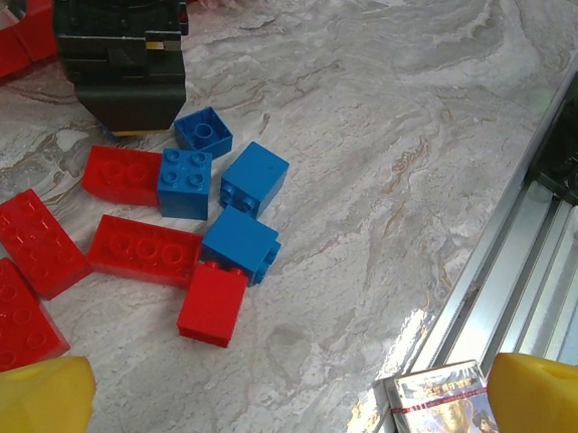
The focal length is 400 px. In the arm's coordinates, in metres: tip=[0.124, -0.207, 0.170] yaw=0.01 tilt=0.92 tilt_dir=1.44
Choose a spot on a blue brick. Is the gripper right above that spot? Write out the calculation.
Blue brick: pixel (185, 169)
Going straight down, the gripper lands at: (241, 406)
Offset right in the image: about -0.046 m
Offset up in the image: about 0.137 m
Image right, in the arm's axes = (cos(yaw), sin(yaw)) = (cos(0.01), sin(0.01)) = (1.000, 0.010)
Image up, in the arm's axes = (-sin(yaw), cos(yaw)) = (-0.010, 1.000)
Move = offset right * image right + offset up * image up = -0.046 * (1.000, 0.010) + 0.137 * (-0.010, 1.000) = (-0.047, 0.137) m
Goal = tip + move = (0.124, -0.207) + (-0.047, 0.137) = (0.077, -0.070) m
Length of the move = sqrt((-0.047)^2 + 0.137^2) = 0.145 m
Lined up (within 0.02 m)? 0.145 >= 0.02, so no
